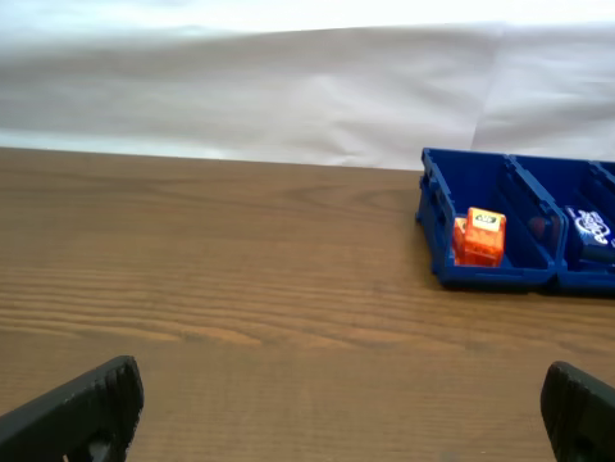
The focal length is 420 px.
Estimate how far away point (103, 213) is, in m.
0.47
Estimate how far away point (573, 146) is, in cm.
60.3
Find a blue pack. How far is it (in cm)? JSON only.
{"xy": [593, 249], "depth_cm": 38.9}
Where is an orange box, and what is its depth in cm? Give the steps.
Location: (486, 226)
Edge pixels: (465, 235), (504, 240)
Size in pixels = √((504 − 465)² + (240 − 235)²) = 39 px
Real size ≈ 3.5 cm
Distance = focal length × real size / size in pixels = 420 × 3.5 / 39 = 37.7 cm
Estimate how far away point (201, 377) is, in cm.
29.6
